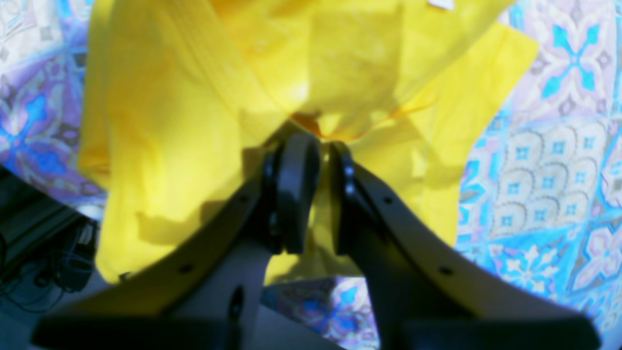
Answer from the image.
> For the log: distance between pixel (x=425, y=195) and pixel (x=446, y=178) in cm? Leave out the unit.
1.7
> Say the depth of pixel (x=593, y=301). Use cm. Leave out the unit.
26.0
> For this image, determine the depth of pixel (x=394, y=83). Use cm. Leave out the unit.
14.8
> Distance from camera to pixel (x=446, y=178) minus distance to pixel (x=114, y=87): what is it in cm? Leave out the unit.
4.7
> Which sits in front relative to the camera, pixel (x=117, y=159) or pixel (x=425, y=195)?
pixel (x=117, y=159)
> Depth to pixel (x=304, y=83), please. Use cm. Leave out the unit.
14.4
